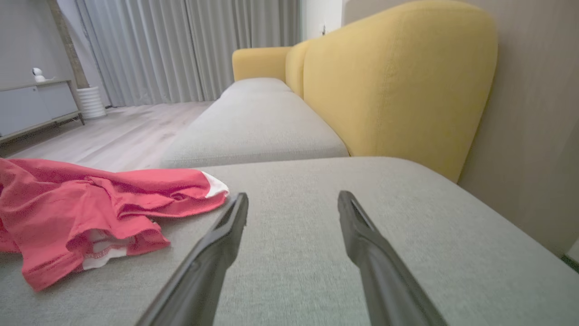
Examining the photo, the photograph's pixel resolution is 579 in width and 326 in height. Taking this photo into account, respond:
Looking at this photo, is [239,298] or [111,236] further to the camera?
[111,236]

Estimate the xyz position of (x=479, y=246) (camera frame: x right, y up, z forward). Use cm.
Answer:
(21.0, -7.3, 23.9)

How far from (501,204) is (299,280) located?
62.4 centimetres

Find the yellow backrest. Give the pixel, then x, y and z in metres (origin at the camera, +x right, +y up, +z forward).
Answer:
(398, 90), at (0.251, 0.209, 0.508)

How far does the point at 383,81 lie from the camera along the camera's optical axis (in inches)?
20.34

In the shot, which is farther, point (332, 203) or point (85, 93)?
point (85, 93)

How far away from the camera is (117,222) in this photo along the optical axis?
0.226m

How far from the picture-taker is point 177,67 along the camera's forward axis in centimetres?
325.5

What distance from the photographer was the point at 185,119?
2405mm

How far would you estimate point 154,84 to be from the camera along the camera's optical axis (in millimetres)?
3322

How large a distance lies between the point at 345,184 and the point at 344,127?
0.415 m

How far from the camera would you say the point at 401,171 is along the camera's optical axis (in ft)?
1.331

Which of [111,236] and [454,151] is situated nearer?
[111,236]

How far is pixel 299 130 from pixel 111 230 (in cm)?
55.3

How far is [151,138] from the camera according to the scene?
1876 mm

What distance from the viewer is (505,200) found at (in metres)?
0.532

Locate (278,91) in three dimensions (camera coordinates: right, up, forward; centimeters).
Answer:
(-7.5, 59.1, 147.1)

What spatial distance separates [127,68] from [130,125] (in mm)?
1544
